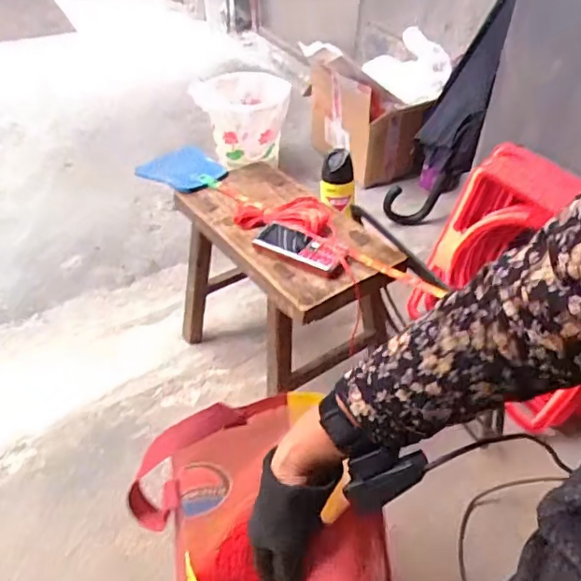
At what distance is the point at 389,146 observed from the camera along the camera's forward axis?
1301 millimetres

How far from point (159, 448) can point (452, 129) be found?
2.700ft

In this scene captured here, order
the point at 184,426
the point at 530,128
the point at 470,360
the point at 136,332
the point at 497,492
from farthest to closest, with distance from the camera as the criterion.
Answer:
1. the point at 136,332
2. the point at 530,128
3. the point at 497,492
4. the point at 184,426
5. the point at 470,360

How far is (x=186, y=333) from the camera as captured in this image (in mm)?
1007

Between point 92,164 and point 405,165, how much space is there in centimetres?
88.8

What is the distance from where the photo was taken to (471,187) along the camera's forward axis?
870 millimetres

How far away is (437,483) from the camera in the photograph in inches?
31.05

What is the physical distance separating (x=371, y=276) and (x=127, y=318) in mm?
610

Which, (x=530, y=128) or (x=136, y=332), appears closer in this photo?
(x=530, y=128)

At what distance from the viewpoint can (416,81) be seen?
1.227 m

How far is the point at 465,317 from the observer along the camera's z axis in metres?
0.377

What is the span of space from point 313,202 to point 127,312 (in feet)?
1.762

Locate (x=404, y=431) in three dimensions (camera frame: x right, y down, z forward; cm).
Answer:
(8.9, 11.0, 42.1)

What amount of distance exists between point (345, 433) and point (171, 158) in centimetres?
58.8

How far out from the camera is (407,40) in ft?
4.001

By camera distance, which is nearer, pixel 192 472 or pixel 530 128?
pixel 192 472

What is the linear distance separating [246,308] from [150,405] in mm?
279

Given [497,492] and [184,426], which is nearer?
[184,426]

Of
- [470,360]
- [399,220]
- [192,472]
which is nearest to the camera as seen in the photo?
[470,360]

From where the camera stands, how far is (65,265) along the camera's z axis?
1199 mm

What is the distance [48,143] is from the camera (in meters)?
1.583

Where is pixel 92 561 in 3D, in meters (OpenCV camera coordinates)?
(-0.270, 0.369, 0.733)

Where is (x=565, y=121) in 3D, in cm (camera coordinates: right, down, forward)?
(42.3, -25.9, 82.9)
